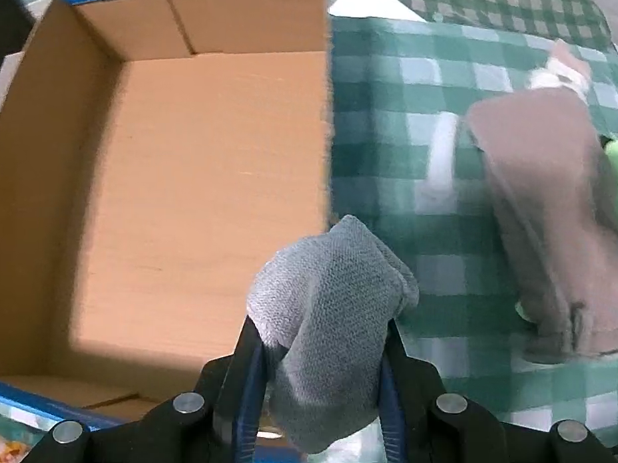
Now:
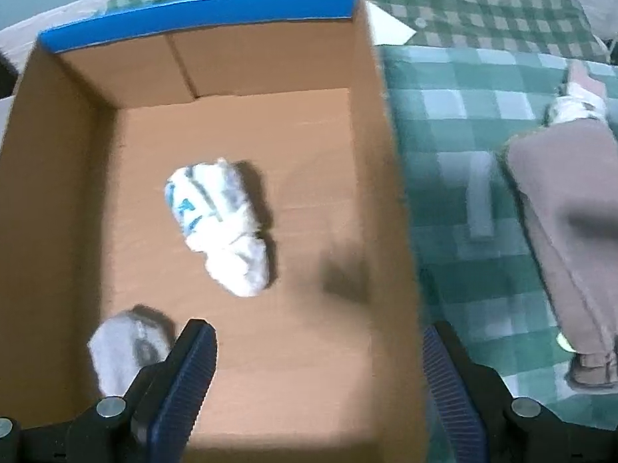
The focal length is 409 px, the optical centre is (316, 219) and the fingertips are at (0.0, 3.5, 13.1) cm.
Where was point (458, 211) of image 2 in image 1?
[420, 167]
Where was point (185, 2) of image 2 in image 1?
out of view
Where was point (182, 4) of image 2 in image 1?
out of view
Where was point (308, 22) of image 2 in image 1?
out of view
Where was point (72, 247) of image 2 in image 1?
[67, 184]
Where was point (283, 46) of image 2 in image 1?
[266, 7]
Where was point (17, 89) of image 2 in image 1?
[32, 36]
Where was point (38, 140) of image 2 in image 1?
[47, 79]
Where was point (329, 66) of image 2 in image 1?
[305, 28]
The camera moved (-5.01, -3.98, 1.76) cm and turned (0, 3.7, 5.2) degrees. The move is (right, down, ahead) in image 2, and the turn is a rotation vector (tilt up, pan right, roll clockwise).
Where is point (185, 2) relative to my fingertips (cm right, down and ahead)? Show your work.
Same point in image 1: out of view, so can't triangulate
Depth by eye ≈ 21.5 cm
Right of the camera ≈ -8.0 cm
Down from the camera ≈ -13.3 cm
From the fingertips = (right, down, depth) − fingertips = (-8.0, -13.3, 21.5) − (0.0, 3.5, 13.1) = (-8.0, -16.8, 8.4) cm
Would closing now pinch that exact spot? no
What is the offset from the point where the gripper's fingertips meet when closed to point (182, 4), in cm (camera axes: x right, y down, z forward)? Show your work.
Same point in image 1: out of view, so can't triangulate
Depth by eye ≈ 21.5 cm
Right of the camera ≈ -8.1 cm
Down from the camera ≈ -13.1 cm
From the fingertips = (right, down, depth) − fingertips = (-8.1, -13.1, 21.5) − (0.0, 3.5, 13.1) = (-8.1, -16.6, 8.4) cm
Would closing now pinch that exact spot? no
